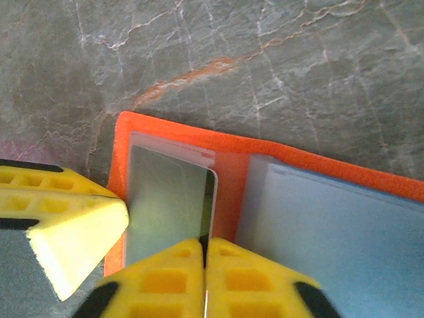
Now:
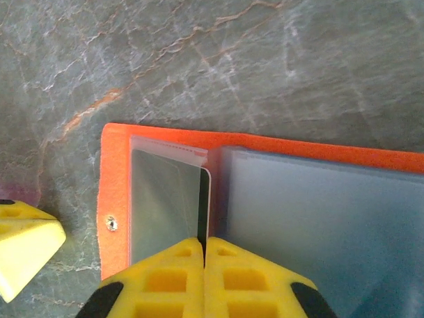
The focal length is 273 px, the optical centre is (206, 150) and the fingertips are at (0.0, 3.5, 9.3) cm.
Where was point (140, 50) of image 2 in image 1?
[279, 8]
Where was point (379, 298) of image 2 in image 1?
out of view
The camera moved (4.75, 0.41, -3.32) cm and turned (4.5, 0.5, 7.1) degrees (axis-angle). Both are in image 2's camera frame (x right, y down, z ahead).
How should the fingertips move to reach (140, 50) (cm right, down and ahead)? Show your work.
Match in image 1: (279, 8)
Lens distortion: small
Without the rotation = (279, 8) rotated by (-4.5, -0.5, -7.1) degrees = (258, 27)
Disparity in x = 258 - 140 = 118 px
Pixels from centre = 258 - 206 = 52 px
Depth = (focal length × move right - pixels from centre × move ahead) / disparity = (273 × 4.75 - 52 × (-3.32)) / 118 = (1296.75 - (-172.64)) / 118 = 1469.39 / 118 = 12.5 cm
Right of the camera = (x - centre x) × depth / focal length = (140 - 206) × 12.5 / 273 = -3.0 cm
Down from the camera = (y - centre y) × depth / focal length = (50 - 150) × 12.5 / 273 = -4.6 cm
Offset = (right, down, depth) - fingertips = (-3.0, -4.6, 12.5) - (0.0, 3.5, 9.3) = (-3.0, -8.1, 3.2) cm
Between the fingers? no
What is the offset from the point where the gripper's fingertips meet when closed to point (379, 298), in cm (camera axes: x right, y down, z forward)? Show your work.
Match in image 1: out of view, so can't triangulate
Depth ≈ 7.6 cm
Right of the camera = (x - centre x) × depth / focal length = (379 - 206) × 7.6 / 273 = 4.8 cm
Down from the camera = (y - centre y) × depth / focal length = (298 - 150) × 7.6 / 273 = 4.1 cm
Offset = (right, down, depth) - fingertips = (4.8, 4.1, 7.6) - (0.0, 3.5, 9.3) = (4.8, 0.6, -1.7) cm
Between the fingers? maybe
